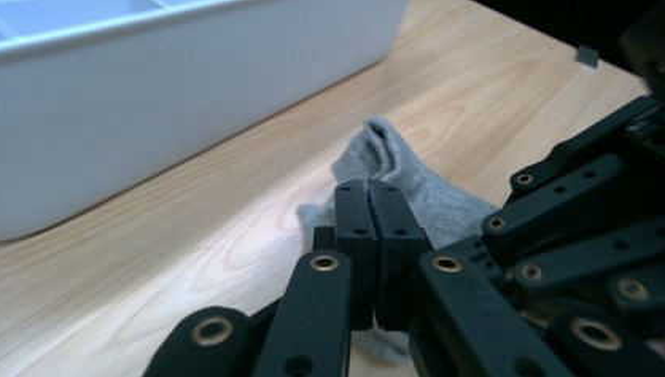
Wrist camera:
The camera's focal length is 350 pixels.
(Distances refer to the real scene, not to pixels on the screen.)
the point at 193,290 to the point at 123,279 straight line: 27 mm
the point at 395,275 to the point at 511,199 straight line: 80 mm
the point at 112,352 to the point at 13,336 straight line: 32 mm
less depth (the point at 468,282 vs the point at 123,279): the point at 468,282
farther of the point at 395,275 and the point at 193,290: the point at 193,290
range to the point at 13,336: 114 mm
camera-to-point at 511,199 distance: 131 mm
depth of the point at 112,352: 116 mm
